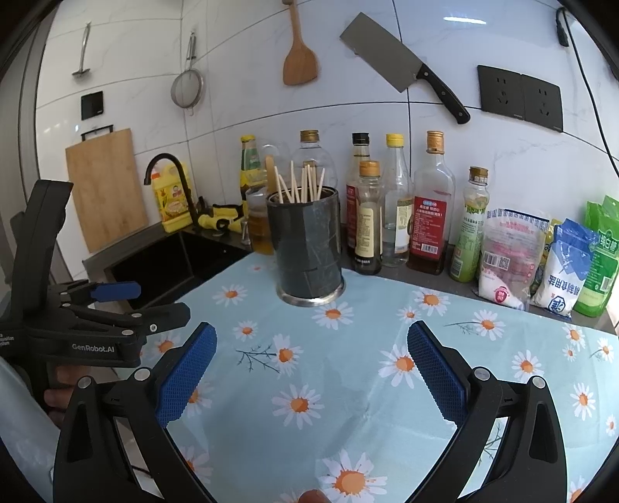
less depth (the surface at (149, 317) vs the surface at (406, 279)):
The surface at (149, 317)
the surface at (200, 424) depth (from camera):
194 mm
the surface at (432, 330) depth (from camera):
291 mm
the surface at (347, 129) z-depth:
438 mm
